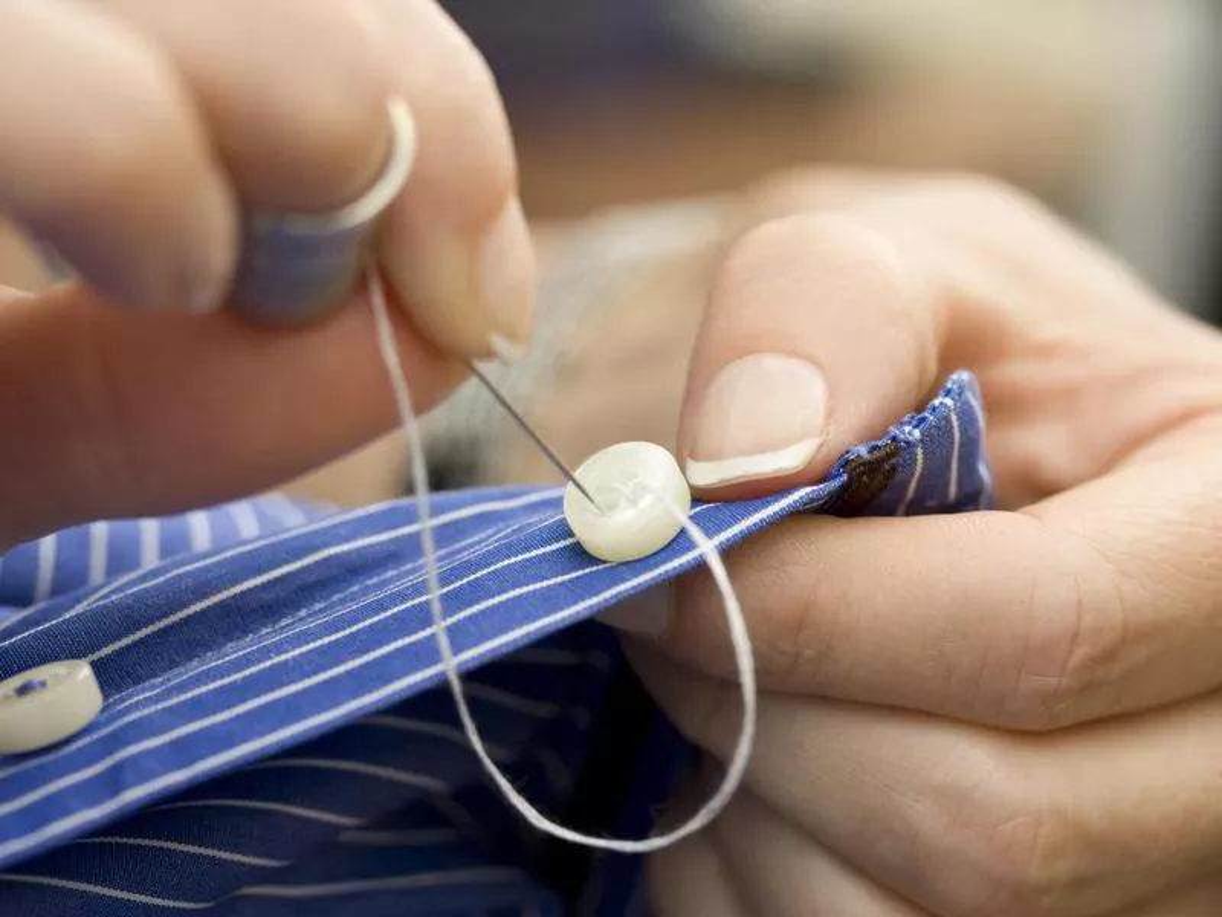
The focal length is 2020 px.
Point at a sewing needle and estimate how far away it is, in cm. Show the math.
Location: (533, 436)
Endpoints: (469, 362), (601, 511)
Span in pixels = √((601 - 469)² + (511 - 362)²) = 199 px
Actual span ≈ 1.8 cm
Depth = focal length · actual span / span in pixels = 2020 · 1.8 / 199 = 18.3 cm
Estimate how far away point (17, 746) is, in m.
0.17
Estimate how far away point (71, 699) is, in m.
0.17
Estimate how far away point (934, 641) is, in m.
0.18
